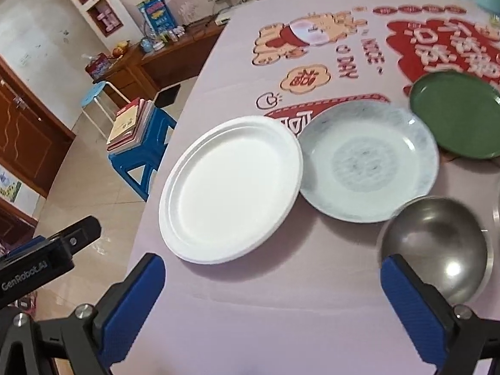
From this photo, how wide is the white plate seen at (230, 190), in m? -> 0.225 m
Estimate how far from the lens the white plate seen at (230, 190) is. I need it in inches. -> 14.6 in
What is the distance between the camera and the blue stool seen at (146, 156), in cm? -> 103.5 cm
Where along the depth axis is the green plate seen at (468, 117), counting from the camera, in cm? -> 29.3 cm
